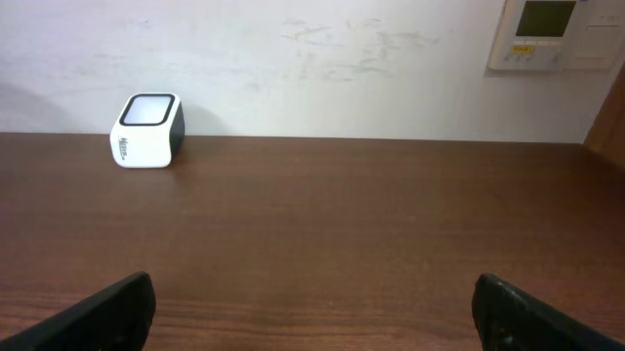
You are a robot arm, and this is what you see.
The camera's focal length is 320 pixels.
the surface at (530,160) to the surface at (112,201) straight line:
69.0 centimeters
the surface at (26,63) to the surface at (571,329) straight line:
78.2 centimeters
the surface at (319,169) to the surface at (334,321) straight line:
28.0 centimeters
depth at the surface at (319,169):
52.2 centimeters
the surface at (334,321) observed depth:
27.8 centimeters
